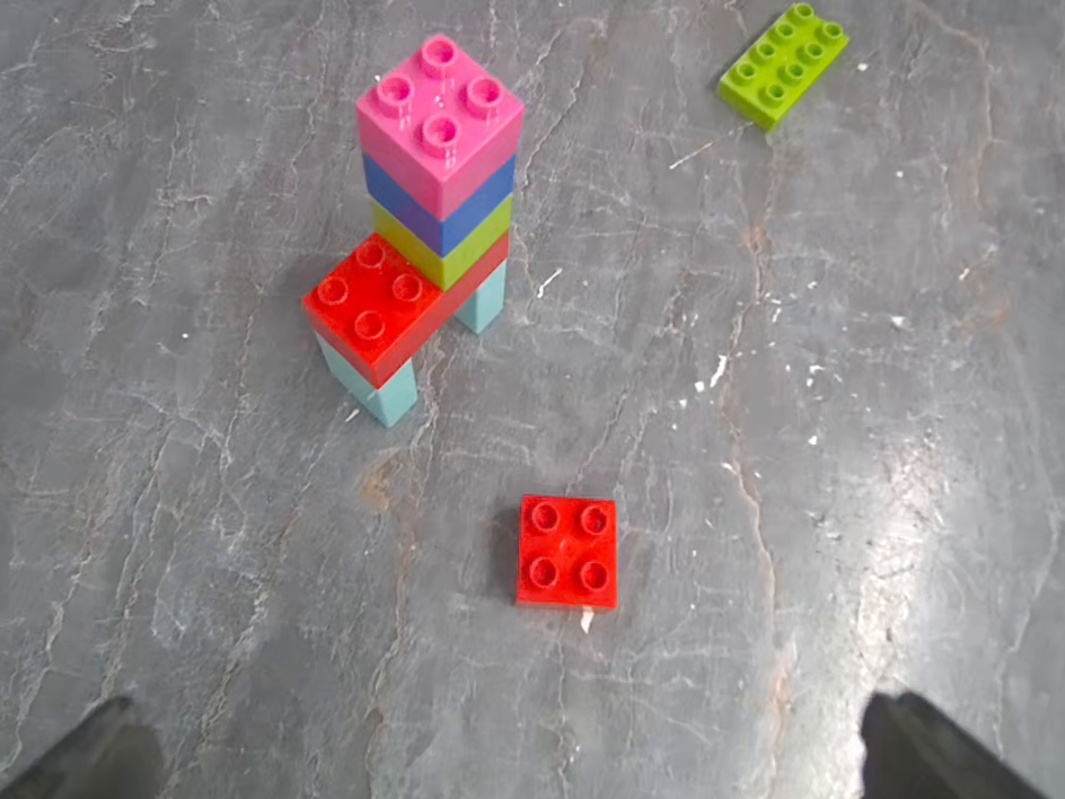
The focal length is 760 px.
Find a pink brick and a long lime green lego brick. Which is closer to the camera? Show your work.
Pink brick: pixel (436, 114), depth ≈ 18.9 cm
Long lime green lego brick: pixel (789, 58), depth ≈ 35.1 cm
Compare the depths: 18.9 < 35.1
Closer: pink brick
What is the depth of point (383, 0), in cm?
36.7
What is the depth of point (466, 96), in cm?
19.2
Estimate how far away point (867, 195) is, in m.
0.33
